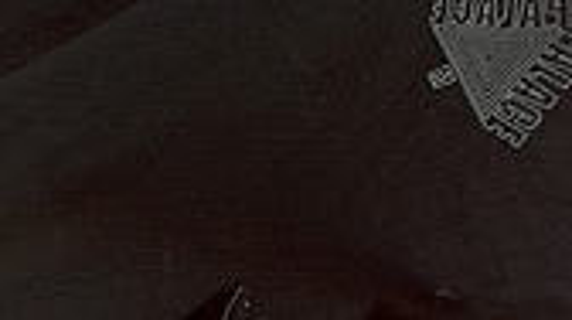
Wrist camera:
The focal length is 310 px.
### Find the distance between the point at (468, 52) and the camera.
14.0 cm

### Distance of the point at (471, 42) relative to the point at (451, 76)?
1.8 cm

### Quick one: depth of the point at (481, 59)?
13.8 cm

### What's the range from the camera to the point at (386, 73)?
14.6 cm

### Tell me how far into the scene the point at (471, 42) sits, measured from the camera.
14.0 cm

